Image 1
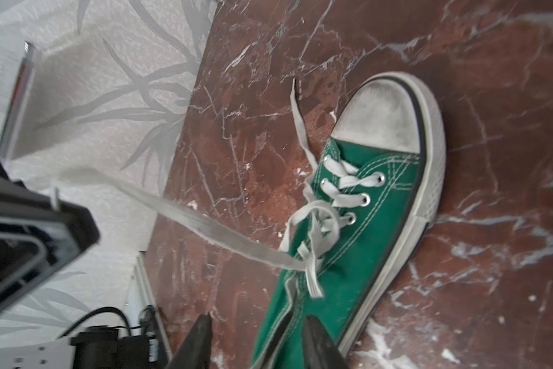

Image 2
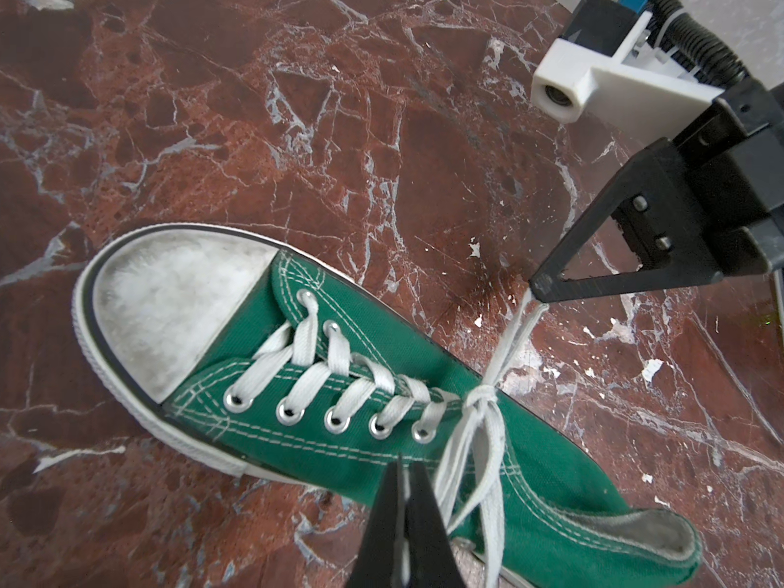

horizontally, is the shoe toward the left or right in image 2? left
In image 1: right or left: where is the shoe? right
